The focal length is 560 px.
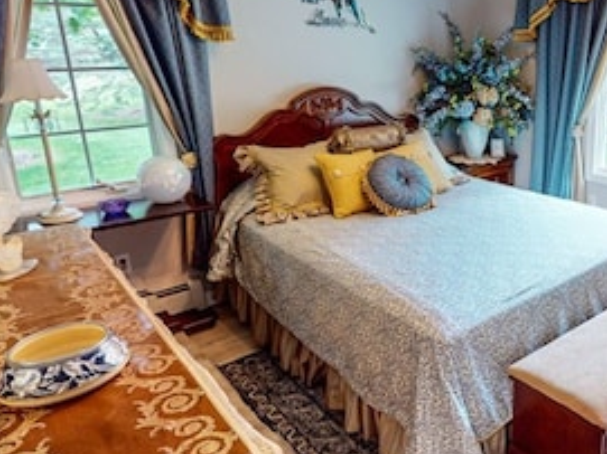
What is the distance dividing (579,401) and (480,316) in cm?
42

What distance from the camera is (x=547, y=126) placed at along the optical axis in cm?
358

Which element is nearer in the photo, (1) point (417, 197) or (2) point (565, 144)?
(1) point (417, 197)

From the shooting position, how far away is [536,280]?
199 centimetres

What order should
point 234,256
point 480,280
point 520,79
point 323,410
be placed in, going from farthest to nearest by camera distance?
point 520,79
point 234,256
point 323,410
point 480,280

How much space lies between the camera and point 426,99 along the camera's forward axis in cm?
380

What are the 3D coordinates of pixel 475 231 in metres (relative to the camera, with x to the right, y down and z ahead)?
(0.82, 0.02, 2.53)

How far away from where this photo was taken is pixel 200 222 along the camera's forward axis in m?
3.36

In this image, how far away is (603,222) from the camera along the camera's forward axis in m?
2.44

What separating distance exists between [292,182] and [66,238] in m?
1.13

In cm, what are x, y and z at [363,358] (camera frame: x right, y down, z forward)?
(24, 47, 206)

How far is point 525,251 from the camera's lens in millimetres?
2241

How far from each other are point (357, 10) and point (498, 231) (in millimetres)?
1836

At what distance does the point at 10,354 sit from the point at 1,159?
199 cm

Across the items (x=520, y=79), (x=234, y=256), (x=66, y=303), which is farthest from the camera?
(x=520, y=79)

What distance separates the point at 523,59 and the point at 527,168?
83cm

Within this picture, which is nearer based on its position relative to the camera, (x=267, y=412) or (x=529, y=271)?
(x=529, y=271)

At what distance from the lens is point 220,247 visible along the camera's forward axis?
10.1 ft

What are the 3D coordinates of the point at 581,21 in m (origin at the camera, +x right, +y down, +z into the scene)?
(1.76, -1.32, 3.19)

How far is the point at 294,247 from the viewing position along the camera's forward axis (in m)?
2.59

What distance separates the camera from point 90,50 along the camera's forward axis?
3.14 m

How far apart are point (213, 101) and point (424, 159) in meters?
1.21

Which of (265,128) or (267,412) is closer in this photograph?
(267,412)
